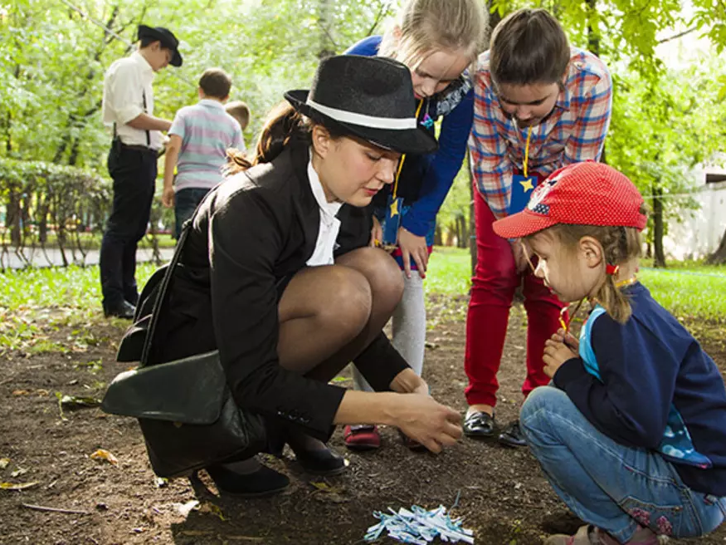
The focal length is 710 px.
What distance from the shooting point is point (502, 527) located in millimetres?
2003

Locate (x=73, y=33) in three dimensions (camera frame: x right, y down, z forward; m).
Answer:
(-7.60, -6.28, 19.34)

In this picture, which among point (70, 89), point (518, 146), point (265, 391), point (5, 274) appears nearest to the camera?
point (265, 391)

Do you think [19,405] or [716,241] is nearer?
[19,405]

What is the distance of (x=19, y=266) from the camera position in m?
10.6

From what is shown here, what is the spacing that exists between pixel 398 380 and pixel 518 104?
3.49 ft

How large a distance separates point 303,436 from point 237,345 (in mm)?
759

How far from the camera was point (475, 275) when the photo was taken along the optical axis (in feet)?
10.4

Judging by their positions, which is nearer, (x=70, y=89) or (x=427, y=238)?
(x=427, y=238)

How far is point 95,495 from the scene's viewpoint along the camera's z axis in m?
2.18

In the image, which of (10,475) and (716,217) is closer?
(10,475)

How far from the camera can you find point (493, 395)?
293 cm

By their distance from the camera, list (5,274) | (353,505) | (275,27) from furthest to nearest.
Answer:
(275,27), (5,274), (353,505)

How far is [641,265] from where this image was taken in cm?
1923

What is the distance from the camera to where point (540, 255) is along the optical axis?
6.48 ft

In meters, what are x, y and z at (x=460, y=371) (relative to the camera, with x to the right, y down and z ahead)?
(0.56, 0.57, 4.08)

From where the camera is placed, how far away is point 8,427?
9.25ft

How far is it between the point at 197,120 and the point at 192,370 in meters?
3.96

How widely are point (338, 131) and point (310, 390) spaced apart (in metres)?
0.67

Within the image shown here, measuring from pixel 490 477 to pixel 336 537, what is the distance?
26.6 inches

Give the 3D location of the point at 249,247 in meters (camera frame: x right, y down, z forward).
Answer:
(-0.28, -0.06, 1.82)

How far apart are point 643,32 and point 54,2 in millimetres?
18932

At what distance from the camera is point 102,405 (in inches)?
75.2
